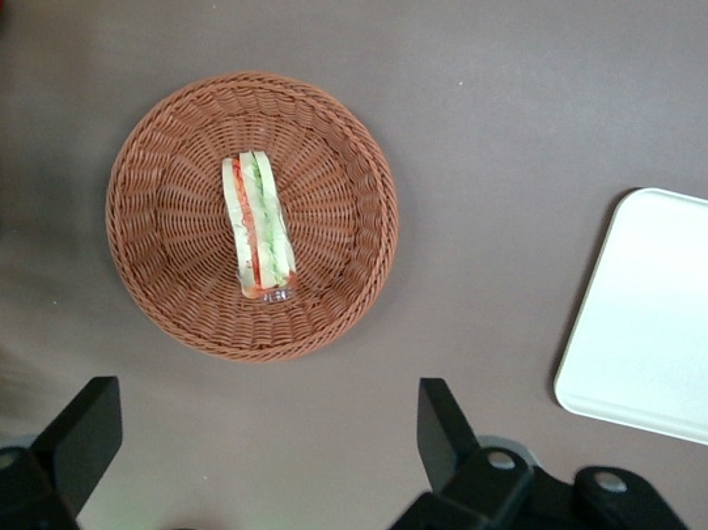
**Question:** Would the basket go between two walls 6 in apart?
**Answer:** nope

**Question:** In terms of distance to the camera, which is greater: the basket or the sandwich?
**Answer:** the basket

